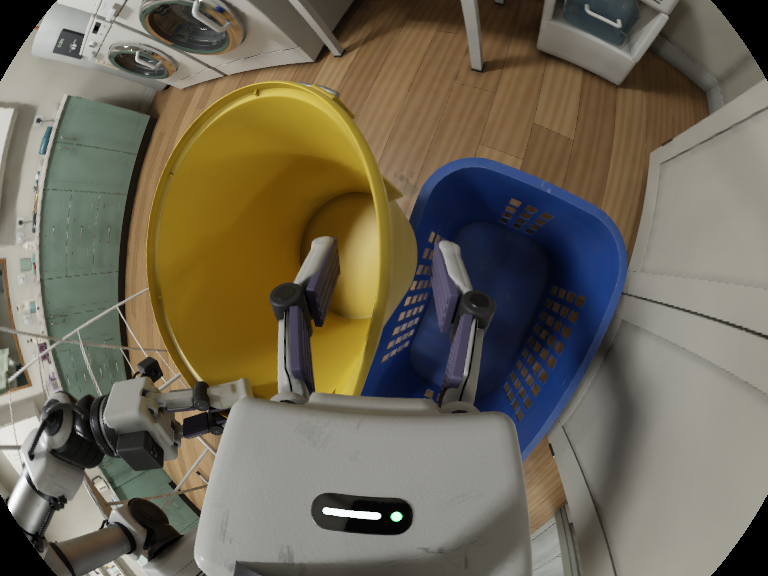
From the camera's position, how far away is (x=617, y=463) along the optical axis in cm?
23.9

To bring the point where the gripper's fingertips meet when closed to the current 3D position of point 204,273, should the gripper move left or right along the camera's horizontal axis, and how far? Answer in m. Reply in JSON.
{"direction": "left", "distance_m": 0.224}

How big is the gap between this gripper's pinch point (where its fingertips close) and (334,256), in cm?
2.8

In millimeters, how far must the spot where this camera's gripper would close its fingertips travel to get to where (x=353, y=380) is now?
67

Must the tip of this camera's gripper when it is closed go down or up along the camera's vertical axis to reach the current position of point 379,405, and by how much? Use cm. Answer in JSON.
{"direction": "down", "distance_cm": 3.8}

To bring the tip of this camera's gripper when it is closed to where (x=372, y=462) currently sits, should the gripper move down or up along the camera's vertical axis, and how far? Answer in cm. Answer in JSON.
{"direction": "down", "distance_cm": 4.4}

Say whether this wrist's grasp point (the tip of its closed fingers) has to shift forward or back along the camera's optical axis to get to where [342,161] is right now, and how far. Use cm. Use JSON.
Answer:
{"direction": "forward", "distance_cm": 13.5}

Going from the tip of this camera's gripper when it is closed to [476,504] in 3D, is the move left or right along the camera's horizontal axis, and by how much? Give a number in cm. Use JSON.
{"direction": "right", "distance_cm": 1.8}

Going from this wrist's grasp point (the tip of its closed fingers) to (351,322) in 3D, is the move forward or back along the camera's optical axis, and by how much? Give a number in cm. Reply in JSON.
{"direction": "forward", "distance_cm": 26.7}

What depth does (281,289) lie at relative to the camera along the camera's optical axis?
103 millimetres

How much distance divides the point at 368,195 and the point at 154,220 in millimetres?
302

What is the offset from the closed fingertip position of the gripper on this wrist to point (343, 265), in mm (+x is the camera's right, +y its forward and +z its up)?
(-65, 279, 27)

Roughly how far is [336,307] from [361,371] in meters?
0.304

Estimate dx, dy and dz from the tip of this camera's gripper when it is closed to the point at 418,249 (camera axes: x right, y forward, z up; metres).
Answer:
(0.060, 0.320, 0.059)

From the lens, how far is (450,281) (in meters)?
0.111

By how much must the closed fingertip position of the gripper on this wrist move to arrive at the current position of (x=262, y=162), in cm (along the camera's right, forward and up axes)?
(-14.2, 12.3, 13.7)

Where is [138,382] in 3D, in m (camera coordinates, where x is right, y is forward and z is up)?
(-0.222, 0.152, -0.085)

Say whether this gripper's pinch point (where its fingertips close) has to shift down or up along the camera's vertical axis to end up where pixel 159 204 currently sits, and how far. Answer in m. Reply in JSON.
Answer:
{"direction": "up", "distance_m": 0.082}

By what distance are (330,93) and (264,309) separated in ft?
0.968

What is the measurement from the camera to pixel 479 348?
3.63 inches
